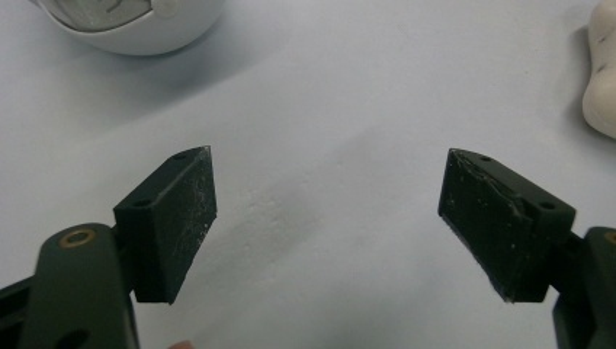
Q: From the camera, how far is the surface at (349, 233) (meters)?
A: 0.141 m
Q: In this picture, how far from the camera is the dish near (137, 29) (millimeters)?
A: 126 mm
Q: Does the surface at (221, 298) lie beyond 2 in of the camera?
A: yes
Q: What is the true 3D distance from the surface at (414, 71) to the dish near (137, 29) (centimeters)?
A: 13.8 cm
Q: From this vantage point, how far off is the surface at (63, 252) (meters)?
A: 0.064 m
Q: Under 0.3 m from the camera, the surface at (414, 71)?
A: yes
